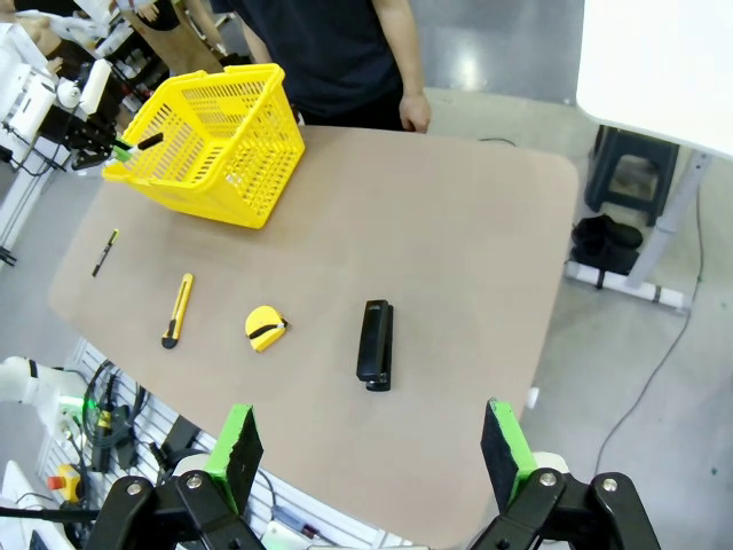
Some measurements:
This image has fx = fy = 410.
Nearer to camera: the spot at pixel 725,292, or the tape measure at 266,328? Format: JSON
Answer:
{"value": "tape measure at 266,328"}
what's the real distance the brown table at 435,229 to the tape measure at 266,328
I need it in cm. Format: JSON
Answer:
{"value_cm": 29.3}
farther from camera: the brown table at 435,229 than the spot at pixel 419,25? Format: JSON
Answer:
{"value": false}
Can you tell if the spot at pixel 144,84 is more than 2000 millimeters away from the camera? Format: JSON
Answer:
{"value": true}
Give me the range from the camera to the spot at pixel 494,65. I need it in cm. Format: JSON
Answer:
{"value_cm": 193.3}
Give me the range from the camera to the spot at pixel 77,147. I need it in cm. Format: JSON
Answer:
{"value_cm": 47.8}
